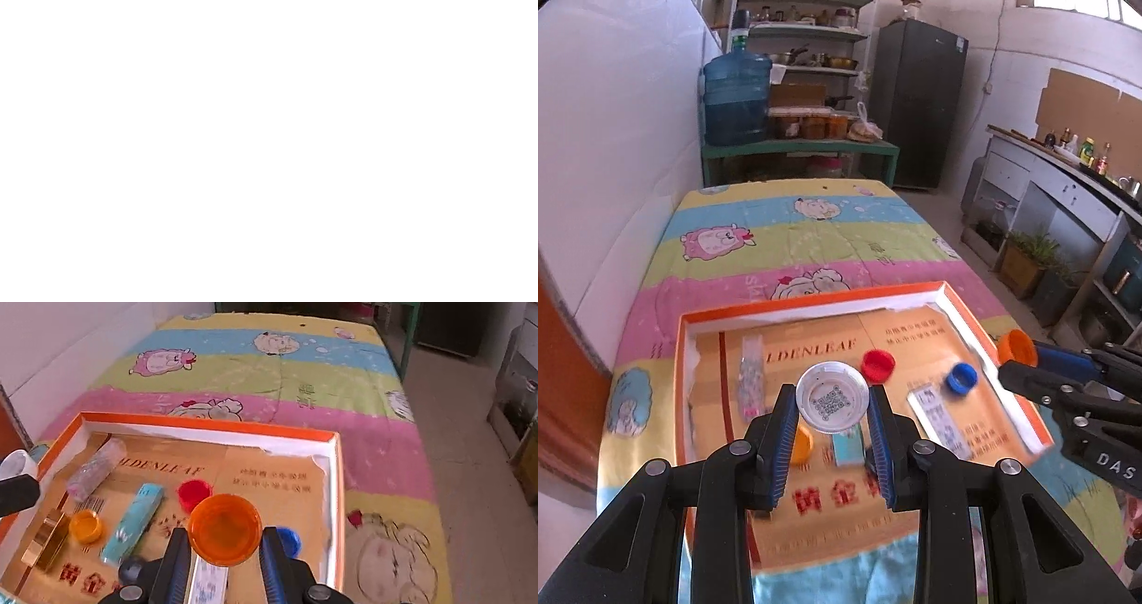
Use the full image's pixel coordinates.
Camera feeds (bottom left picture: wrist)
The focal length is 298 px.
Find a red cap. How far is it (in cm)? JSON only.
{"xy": [194, 492], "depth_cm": 25.9}
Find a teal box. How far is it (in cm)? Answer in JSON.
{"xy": [133, 526], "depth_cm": 23.7}
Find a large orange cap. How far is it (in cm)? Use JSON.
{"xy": [226, 530], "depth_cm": 12.1}
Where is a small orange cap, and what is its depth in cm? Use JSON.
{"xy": [85, 527], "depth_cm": 24.4}
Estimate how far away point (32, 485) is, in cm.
13.9
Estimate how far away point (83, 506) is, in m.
0.268
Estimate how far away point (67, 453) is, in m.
0.319
